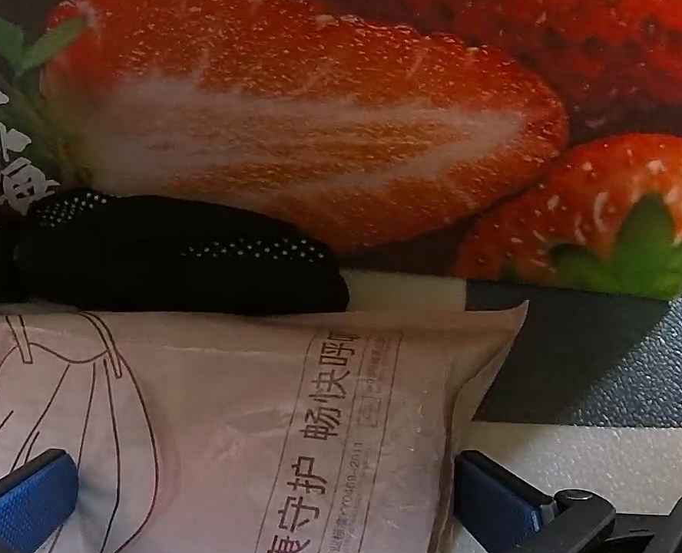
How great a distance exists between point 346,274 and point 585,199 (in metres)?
0.088

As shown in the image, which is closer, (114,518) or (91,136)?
(114,518)

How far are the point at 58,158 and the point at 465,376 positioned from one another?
15.7 centimetres

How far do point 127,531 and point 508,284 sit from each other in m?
0.150

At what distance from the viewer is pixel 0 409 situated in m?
0.166

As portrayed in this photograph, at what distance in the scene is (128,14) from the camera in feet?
0.449

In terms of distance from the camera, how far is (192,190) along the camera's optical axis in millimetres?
188

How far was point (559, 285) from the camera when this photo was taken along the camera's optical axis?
0.195 metres

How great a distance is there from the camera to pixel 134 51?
146 mm

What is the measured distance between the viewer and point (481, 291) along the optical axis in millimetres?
200

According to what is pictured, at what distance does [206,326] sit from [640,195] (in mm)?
142

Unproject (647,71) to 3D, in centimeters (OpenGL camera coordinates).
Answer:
(7.9, 5.3, -12.5)

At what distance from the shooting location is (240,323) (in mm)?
181

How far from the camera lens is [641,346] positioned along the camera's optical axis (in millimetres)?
181

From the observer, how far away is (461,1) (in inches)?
4.84

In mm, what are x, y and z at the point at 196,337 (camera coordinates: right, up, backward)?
(-46, -19, -178)

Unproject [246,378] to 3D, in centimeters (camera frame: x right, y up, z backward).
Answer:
(-2.8, -3.1, -16.9)

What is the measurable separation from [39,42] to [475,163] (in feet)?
0.440

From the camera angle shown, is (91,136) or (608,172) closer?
(608,172)

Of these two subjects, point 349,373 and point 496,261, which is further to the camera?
point 496,261

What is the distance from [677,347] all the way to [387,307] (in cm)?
10.7
